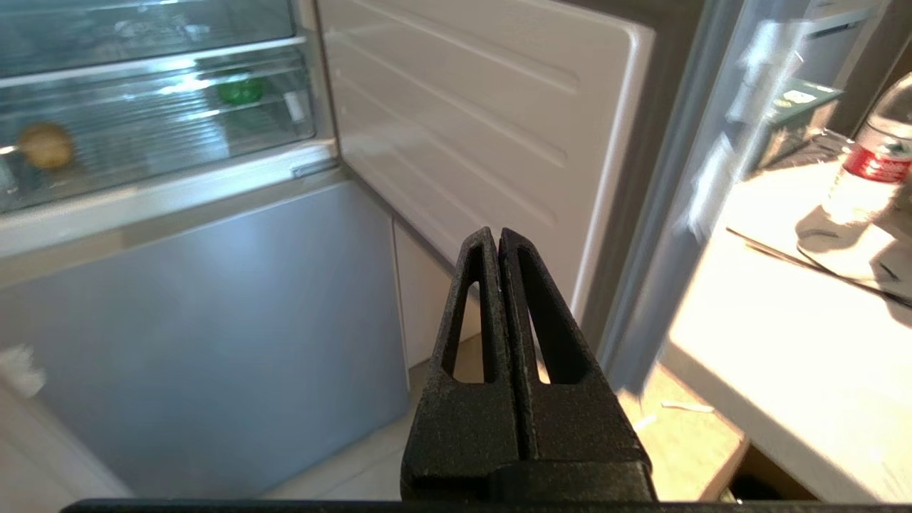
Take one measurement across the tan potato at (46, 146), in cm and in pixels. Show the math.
Actual span ≈ 6.4 cm
Edges: (46, 122), (46, 169)
Span in pixels = 169 - 122 = 47 px
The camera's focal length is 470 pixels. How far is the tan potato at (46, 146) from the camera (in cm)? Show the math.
Depth = focal length * actual span / span in pixels = 470 * 6.4 / 47 = 64.0 cm
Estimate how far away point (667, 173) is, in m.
0.289
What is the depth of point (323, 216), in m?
0.810
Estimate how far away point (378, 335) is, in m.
1.063
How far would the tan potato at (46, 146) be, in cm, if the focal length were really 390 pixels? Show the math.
Depth = focal length * actual span / span in pixels = 390 * 6.4 / 47 = 53.1 cm
